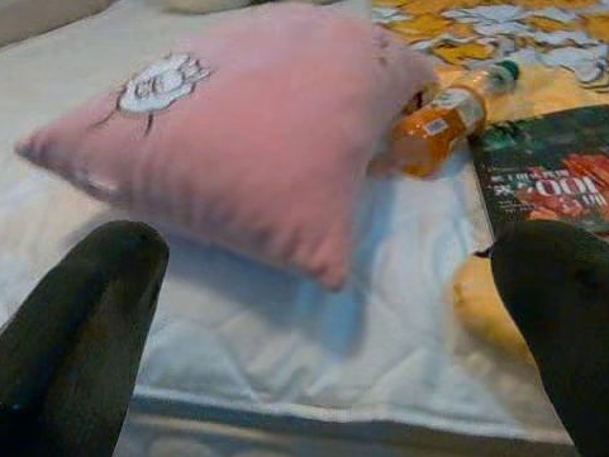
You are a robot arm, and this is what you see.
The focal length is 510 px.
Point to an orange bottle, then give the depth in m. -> x=436, y=128, 0.468 m
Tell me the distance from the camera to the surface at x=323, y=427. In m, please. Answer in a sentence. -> It's roughly 0.350 m from the lens.
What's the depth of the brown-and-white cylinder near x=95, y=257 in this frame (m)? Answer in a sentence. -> I don't see the brown-and-white cylinder anywhere in the frame.
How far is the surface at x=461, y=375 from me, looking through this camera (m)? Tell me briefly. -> Close to 0.343 m.
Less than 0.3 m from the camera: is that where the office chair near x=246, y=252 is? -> I don't see any office chair in this image.
